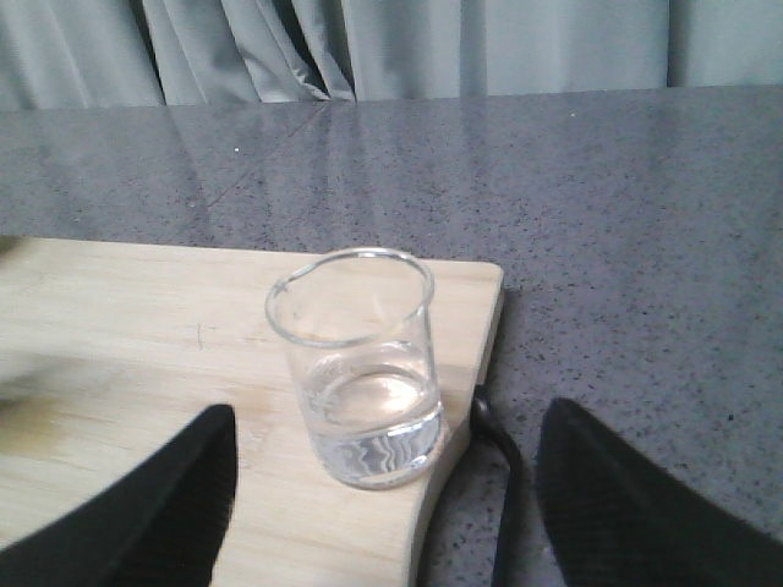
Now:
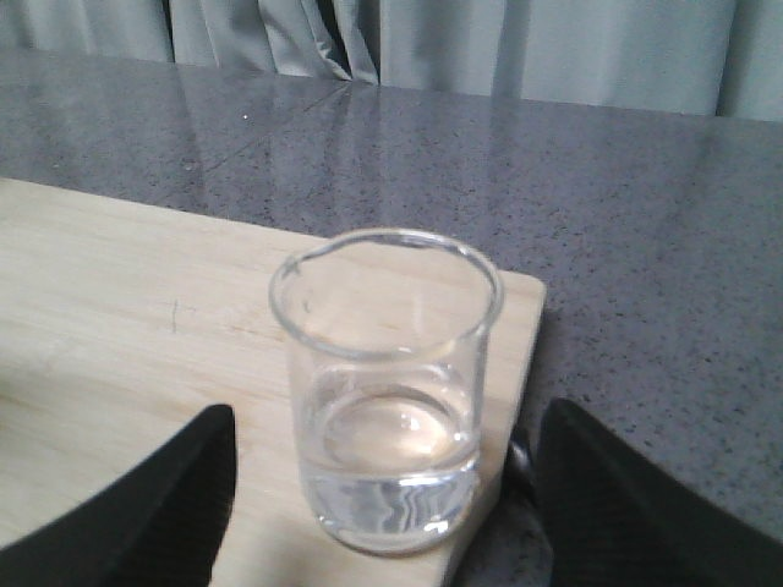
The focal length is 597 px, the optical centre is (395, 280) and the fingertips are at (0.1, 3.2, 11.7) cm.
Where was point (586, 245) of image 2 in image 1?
[544, 227]
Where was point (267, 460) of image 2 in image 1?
[285, 434]
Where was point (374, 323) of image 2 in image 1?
[348, 319]
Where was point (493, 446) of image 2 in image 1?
[459, 402]
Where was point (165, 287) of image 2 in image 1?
[189, 314]
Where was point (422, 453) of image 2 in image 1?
[399, 410]
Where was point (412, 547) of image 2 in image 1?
[400, 480]
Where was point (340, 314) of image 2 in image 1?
[322, 317]
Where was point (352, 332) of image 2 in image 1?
[332, 328]
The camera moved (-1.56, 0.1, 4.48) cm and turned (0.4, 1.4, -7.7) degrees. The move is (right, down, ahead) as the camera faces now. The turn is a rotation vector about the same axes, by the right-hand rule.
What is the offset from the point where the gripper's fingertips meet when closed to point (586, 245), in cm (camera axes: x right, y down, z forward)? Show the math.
Same point in image 1: (544, 227)
Lens distortion: small
Corrected for the turn = (544, 227) rotated by (-0.4, -1.4, 7.7) degrees = (534, 251)
Parallax in x = 534 − 586 = -52 px
Pixels from centre = 534 − 395 = 139 px
Depth = (focal length × move right − pixels from centre × move ahead) ÷ parallax = (597 × (-1.56) − 139 × 4.48) ÷ (-52) = (-931.32 − 622.72) ÷ (-52) = -1554.04 ÷ (-52) = 29.9 cm
Right of the camera = (x − centre x) × depth ÷ focal length = (586 − 395) × 29.9 ÷ 597 = 9.6 cm
Down from the camera = (y − centre y) × depth ÷ focal length = (245 − 280) × 29.9 ÷ 597 = -1.8 cm
From the fingertips = (right, down, depth) − fingertips = (9.6, -1.8, 29.9) − (0.1, 3.2, 11.7) = (9.5, -5.0, 18.2) cm
Is that point where the fingertips would close? no
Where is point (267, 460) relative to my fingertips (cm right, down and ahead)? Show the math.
Same point in image 1: (285, 434)
Lens distortion: small
Corrected for the turn = (285, 434) rotated by (-0.4, -1.4, 7.7) degrees = (250, 422)
Parallax in y = 422 − 460 = -38 px
Pixels from centre = 422 − 280 = 142 px
Depth = (focal length × move down − pixels from centre × move ahead) ÷ parallax = (597 × 0.1 − 142 × 4.48) ÷ (-38) = (59.7 − 636.16) ÷ (-38) = -576.46 ÷ (-38) = 15.2 cm
Right of the camera = (x − centre x) × depth ÷ focal length = (267 − 395) × 15.2 ÷ 597 = -3.3 cm
Down from the camera = (y − centre y) × depth ÷ focal length = (460 − 280) × 15.2 ÷ 597 = 4.6 cm
From the fingertips = (right, down, depth) − fingertips = (-3.3, 4.6, 15.2) − (0.1, 3.2, 11.7) = (-3.4, 1.4, 3.5) cm
Is that point where the fingertips would close? no
